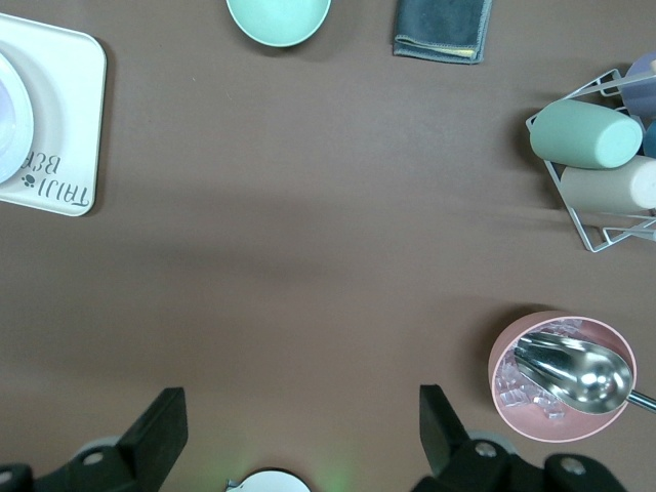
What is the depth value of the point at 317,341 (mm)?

Close to 650 millimetres.

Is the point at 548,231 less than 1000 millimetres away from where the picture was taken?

yes

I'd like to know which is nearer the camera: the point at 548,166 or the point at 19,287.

The point at 548,166, it seems.

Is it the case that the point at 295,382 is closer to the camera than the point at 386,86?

no

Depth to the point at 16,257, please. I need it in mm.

Roughly 638 millimetres.

